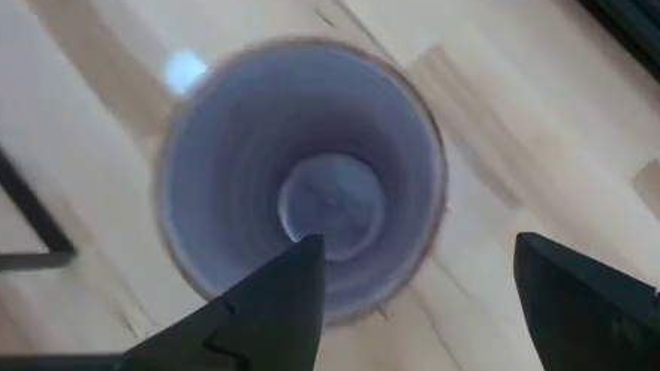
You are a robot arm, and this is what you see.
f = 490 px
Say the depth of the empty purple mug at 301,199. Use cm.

24.0 cm

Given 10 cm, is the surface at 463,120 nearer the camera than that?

no

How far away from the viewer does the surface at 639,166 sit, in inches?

9.0 in

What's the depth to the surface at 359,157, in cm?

22.6 cm

